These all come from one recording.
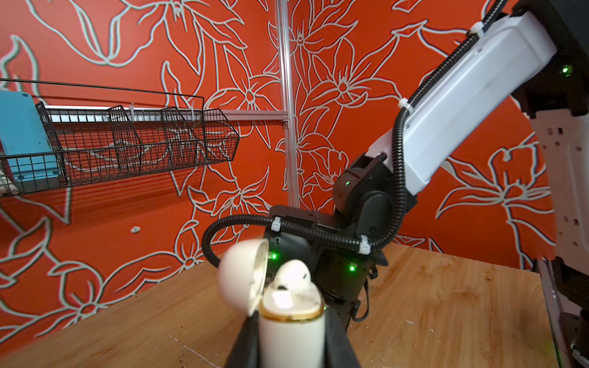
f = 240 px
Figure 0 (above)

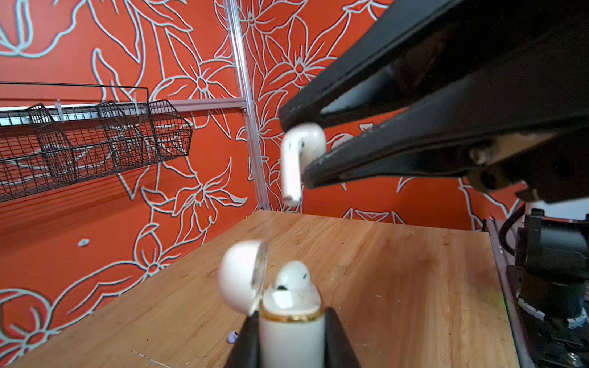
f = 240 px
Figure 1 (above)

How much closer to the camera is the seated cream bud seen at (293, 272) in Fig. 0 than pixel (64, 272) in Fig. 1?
16.3 in.
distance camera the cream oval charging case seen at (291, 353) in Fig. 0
2.8 in.
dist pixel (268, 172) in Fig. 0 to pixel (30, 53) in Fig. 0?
25.9 in.
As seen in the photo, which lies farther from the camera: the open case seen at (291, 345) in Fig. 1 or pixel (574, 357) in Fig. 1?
Pixel (574, 357) in Fig. 1.
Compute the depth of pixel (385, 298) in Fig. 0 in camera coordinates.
19.5 in.
